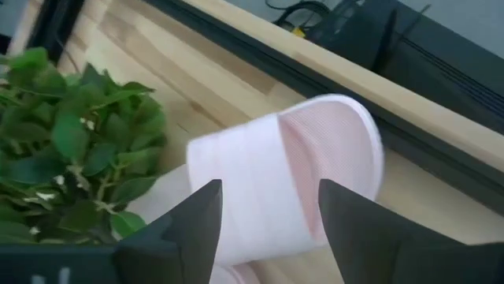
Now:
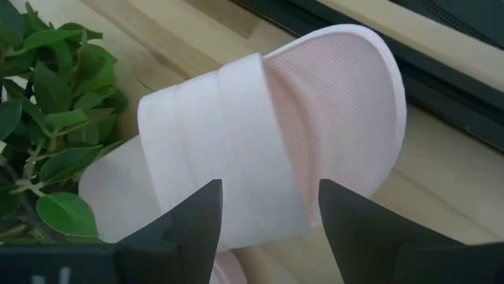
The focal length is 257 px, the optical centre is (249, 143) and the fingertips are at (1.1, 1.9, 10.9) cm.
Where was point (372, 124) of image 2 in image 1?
[357, 167]
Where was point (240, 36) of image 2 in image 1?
[261, 93]
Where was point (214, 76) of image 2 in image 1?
[244, 128]
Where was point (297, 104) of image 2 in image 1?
[303, 150]
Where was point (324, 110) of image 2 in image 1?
[323, 155]
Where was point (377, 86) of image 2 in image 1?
[360, 140]
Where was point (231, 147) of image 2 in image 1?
[254, 180]
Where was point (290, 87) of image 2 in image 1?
[298, 136]
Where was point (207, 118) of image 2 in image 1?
[238, 159]
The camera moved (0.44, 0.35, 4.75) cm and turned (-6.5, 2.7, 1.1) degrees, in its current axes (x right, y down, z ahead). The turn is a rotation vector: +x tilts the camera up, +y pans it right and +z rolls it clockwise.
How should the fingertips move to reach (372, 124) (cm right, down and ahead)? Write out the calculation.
In image 1: (357, 167)
Lens distortion: small
Corrected for the turn = (357, 167) rotated by (6.5, -2.7, -1.1) degrees = (343, 136)
Disparity in x = 343 − 372 = -29 px
Pixels from centre = 343 − 249 = 94 px
Depth = (focal length × move right − pixels from centre × move ahead) / disparity = (257 × 0.44 − 94 × 4.75) / (-29) = (113.08 − 446.5) / (-29) = -333.42 / (-29) = 11.5 cm
Right of the camera = (x − centre x) × depth / focal length = (372 − 249) × 11.5 / 257 = 5.5 cm
Down from the camera = (y − centre y) × depth / focal length = (124 − 143) × 11.5 / 257 = -0.9 cm
From the fingertips = (right, down, depth) − fingertips = (5.5, -0.9, 11.5) − (1.1, 1.9, 10.9) = (4.4, -2.8, 0.6) cm
Between the fingers? no
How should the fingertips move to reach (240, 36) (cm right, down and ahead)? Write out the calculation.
In image 1: (261, 93)
Lens distortion: small
Corrected for the turn = (261, 93) rotated by (6.5, -2.7, -1.1) degrees = (248, 62)
Disparity in y = 62 − 36 = 26 px
Pixels from centre = 62 − 143 = -81 px
Depth = (focal length × move down − pixels from centre × move ahead) / disparity = (257 × 0.35 − (-81) × 4.75) / 26 = (89.95 − (-384.75)) / 26 = 474.7 / 26 = 18.3 cm
Right of the camera = (x − centre x) × depth / focal length = (240 − 249) × 18.3 / 257 = -0.6 cm
Down from the camera = (y − centre y) × depth / focal length = (36 − 143) × 18.3 / 257 = -7.6 cm
From the fingertips = (right, down, depth) − fingertips = (-0.6, -7.6, 18.3) − (1.1, 1.9, 10.9) = (-1.7, -9.5, 7.4) cm
Between the fingers? no
